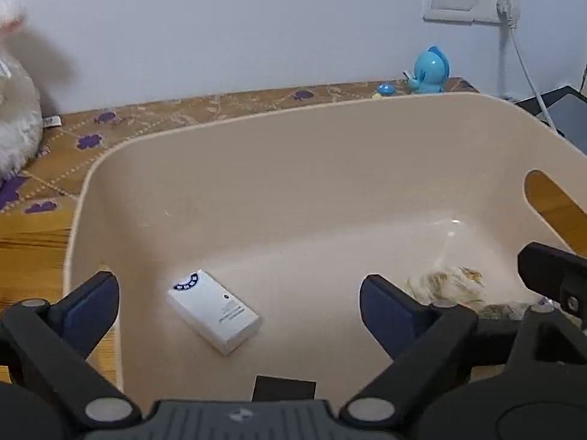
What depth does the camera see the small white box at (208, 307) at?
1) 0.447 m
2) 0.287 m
2
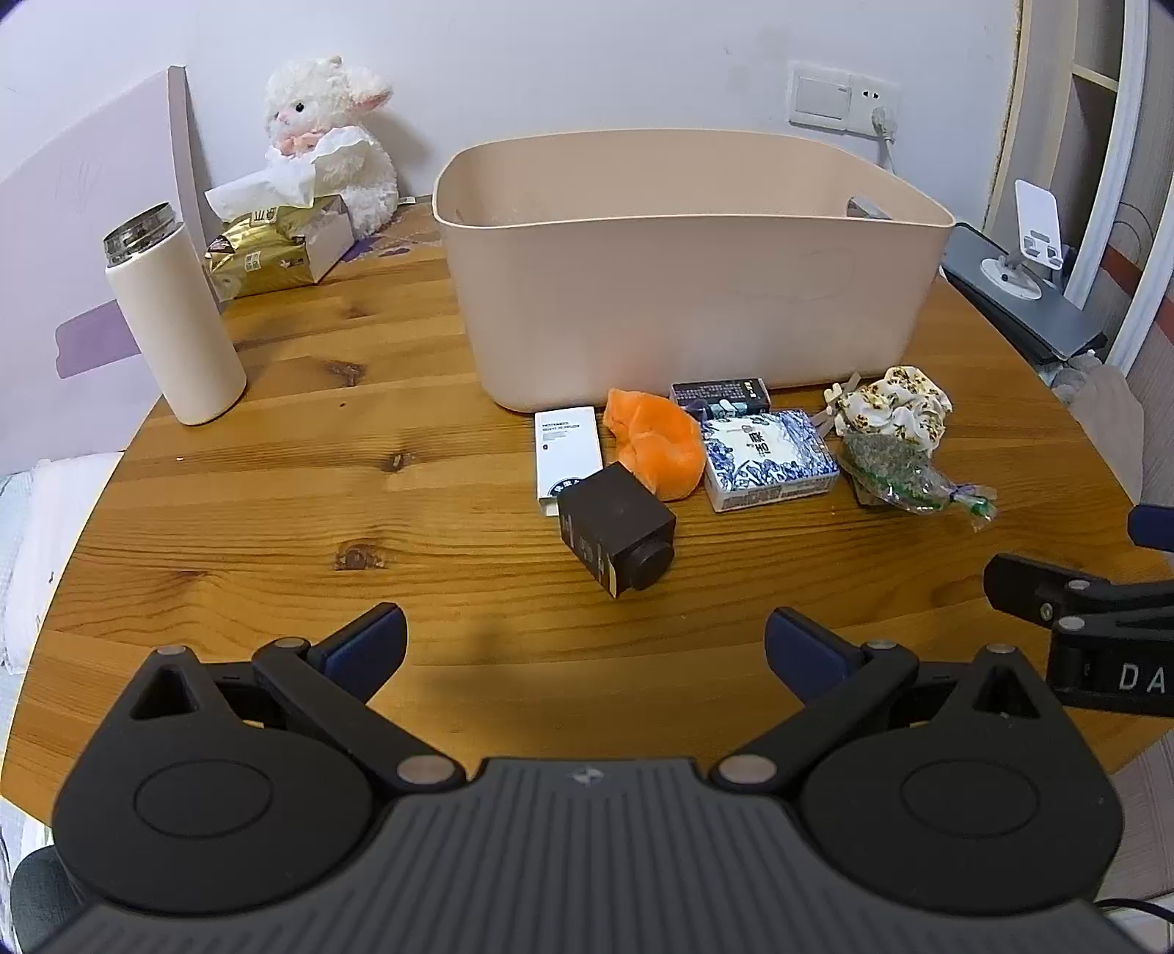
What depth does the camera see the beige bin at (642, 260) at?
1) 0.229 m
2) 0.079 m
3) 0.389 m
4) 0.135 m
1
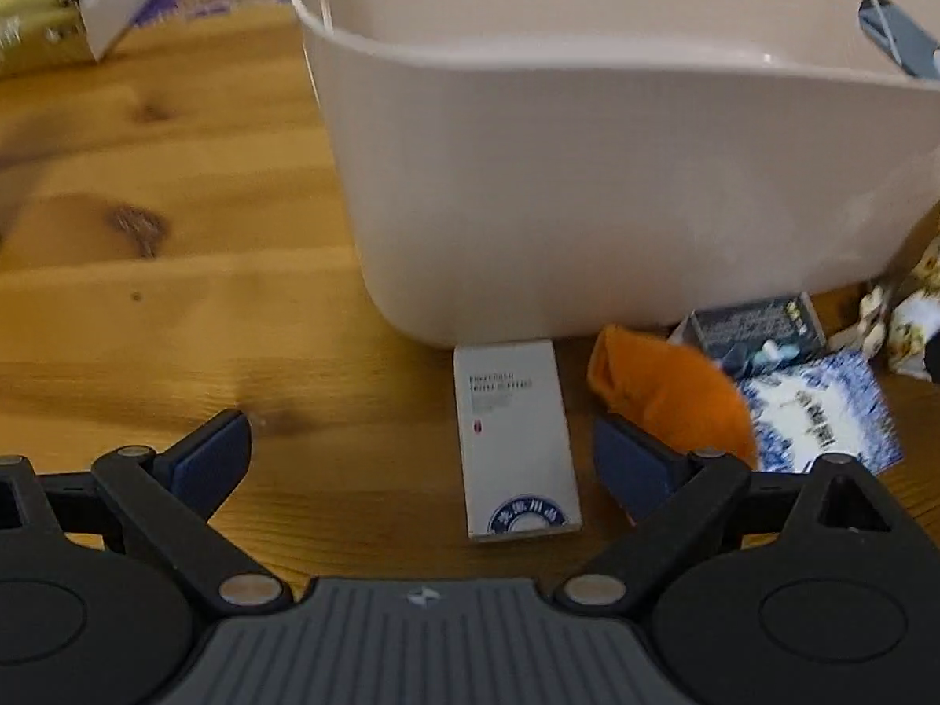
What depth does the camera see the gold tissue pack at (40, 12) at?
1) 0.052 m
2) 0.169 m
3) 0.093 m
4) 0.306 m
4
